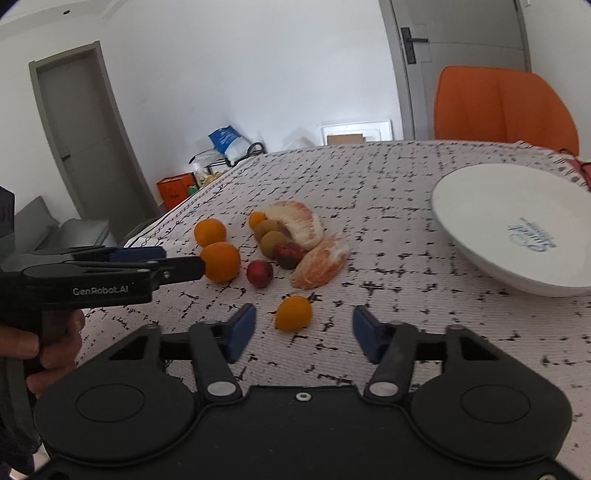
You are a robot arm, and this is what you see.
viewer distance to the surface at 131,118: 2.16 m
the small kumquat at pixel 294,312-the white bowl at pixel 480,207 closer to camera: the small kumquat
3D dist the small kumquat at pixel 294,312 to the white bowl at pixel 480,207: 0.21 m
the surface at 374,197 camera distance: 0.32 m
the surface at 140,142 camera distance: 2.30 m
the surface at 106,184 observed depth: 2.04 m
